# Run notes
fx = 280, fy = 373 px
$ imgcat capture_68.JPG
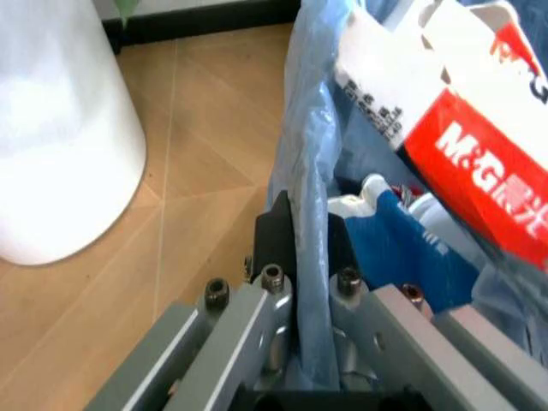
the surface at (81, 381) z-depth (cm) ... 43.3
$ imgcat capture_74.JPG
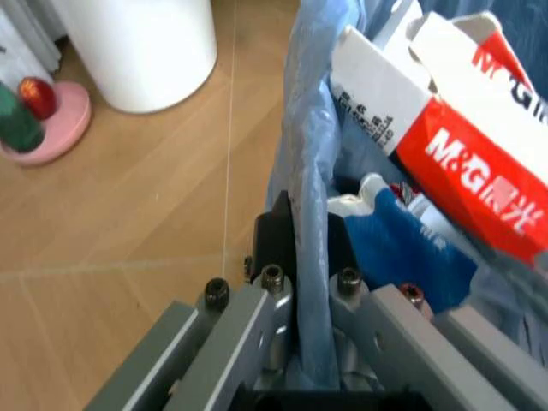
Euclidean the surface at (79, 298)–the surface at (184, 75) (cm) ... 41.5
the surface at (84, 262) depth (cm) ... 51.2
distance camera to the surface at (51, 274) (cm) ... 50.5
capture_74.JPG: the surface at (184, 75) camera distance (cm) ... 65.5
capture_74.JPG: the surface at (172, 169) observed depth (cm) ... 59.8
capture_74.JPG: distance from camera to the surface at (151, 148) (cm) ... 62.7
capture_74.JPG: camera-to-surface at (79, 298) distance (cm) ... 48.4
